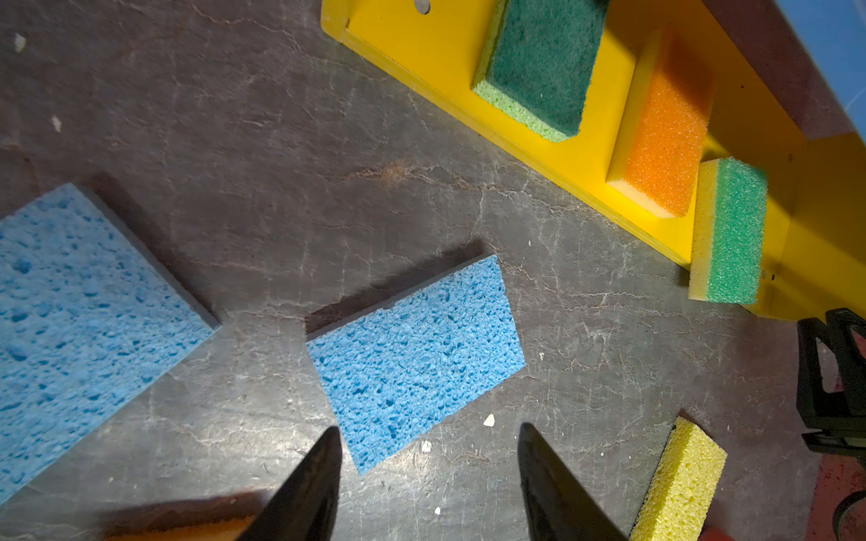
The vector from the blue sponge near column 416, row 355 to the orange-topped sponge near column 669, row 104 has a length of 24.8 cm.
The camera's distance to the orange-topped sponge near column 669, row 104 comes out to 22.3 cm.
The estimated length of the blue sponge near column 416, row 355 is 11.7 cm.
